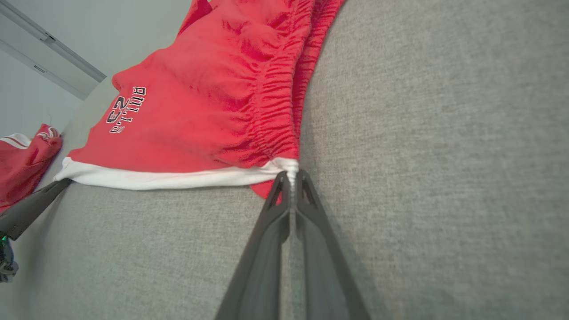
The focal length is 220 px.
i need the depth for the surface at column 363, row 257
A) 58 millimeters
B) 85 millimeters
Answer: B
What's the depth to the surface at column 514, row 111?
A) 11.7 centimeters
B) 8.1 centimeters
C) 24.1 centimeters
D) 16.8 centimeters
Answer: B
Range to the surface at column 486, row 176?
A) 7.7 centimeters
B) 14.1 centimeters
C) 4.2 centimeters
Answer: A
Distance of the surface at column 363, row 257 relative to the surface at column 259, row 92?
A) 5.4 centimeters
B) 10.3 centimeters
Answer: B
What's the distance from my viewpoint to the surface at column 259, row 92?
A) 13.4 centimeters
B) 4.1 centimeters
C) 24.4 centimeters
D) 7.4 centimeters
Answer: A
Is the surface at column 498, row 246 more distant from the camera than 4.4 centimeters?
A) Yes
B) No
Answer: A
